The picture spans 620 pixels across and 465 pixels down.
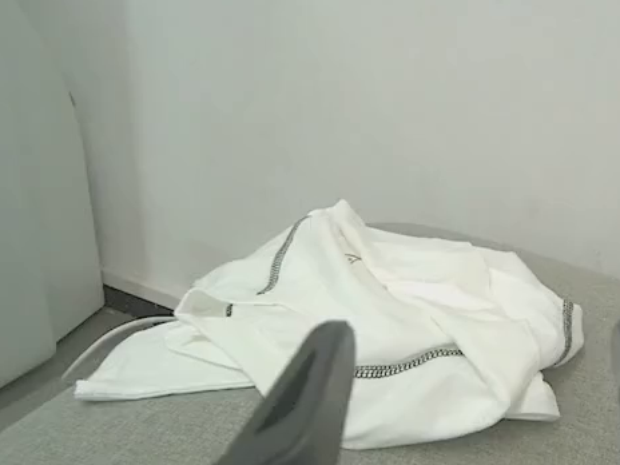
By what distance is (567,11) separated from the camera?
644 mm

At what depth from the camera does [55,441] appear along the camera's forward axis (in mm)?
386

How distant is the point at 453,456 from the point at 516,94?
48.1cm

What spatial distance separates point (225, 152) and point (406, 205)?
0.909 ft

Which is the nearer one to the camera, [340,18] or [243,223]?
[340,18]

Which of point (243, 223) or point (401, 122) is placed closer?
point (401, 122)

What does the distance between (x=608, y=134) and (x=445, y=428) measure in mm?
455

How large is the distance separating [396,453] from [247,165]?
2.187 ft

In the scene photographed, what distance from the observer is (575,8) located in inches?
25.10

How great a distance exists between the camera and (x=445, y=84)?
0.753 m

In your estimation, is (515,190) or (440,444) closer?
(440,444)

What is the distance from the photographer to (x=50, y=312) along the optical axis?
3.769 feet

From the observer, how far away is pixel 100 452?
1.224ft

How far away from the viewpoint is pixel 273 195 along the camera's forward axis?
3.159 feet

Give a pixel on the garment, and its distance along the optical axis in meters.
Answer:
(430,336), 0.381 meters

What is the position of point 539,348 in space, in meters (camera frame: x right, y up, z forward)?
(0.123, -0.065, 0.354)

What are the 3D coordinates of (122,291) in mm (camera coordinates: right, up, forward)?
(-304, -102, 1253)

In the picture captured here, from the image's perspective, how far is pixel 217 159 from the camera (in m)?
0.994
